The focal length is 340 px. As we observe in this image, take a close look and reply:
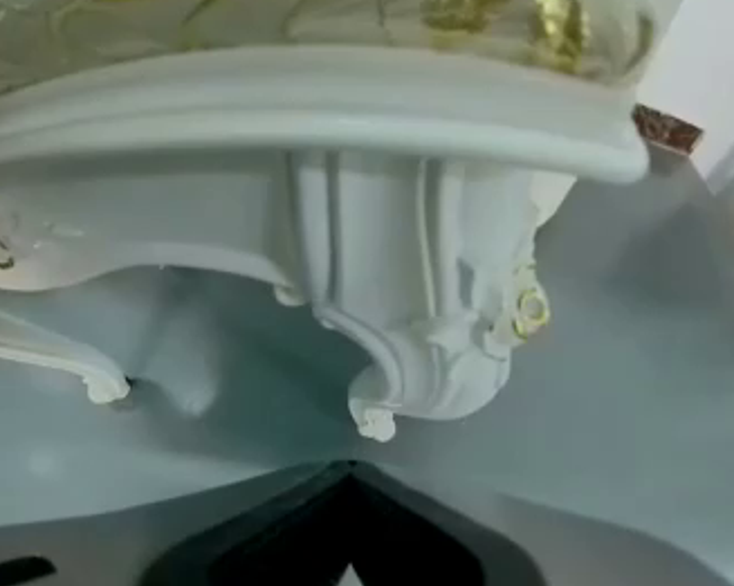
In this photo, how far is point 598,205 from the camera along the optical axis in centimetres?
47.4

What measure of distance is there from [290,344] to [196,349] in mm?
122

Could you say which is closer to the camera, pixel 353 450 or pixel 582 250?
pixel 353 450

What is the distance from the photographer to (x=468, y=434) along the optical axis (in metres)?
0.36

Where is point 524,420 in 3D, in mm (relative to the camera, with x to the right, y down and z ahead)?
(185, 148, 364)

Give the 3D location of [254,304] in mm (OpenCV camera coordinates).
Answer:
(-143, 14, 418)

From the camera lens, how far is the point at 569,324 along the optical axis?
0.41 metres

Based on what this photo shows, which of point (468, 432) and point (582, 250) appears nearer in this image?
point (468, 432)

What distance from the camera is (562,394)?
37.8 cm

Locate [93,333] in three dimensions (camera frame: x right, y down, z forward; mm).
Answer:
(-387, 56, 396)

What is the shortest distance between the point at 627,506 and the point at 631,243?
1.218 ft

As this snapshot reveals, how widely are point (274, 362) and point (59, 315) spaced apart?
364mm

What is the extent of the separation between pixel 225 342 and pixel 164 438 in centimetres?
14.0

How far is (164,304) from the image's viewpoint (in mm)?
415

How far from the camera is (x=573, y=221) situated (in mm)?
462

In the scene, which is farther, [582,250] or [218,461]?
[582,250]

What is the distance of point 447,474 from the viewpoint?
0.34 meters

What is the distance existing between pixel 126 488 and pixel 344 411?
0.950 ft

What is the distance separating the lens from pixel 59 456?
12.90 inches

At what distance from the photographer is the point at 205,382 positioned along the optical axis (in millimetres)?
376

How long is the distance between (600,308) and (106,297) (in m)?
0.70
